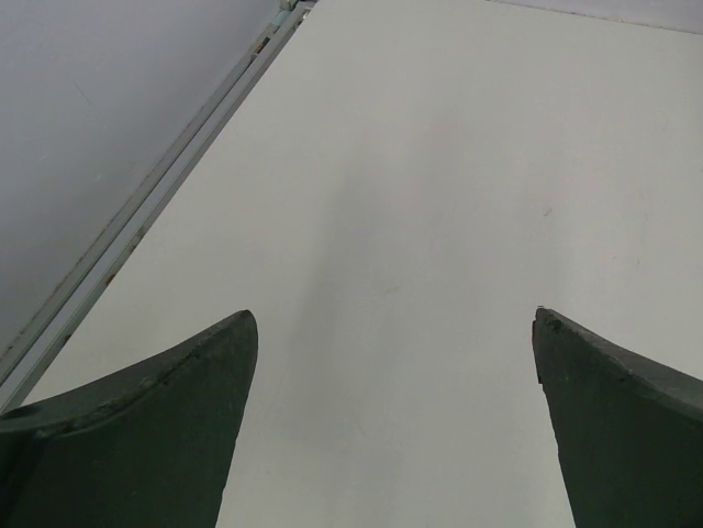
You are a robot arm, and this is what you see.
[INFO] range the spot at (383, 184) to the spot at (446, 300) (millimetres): 97
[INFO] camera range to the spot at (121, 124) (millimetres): 355
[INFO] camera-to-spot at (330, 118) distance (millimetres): 359
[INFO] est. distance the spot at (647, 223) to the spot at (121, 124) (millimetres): 368
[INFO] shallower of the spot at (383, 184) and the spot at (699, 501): spot at (699, 501)
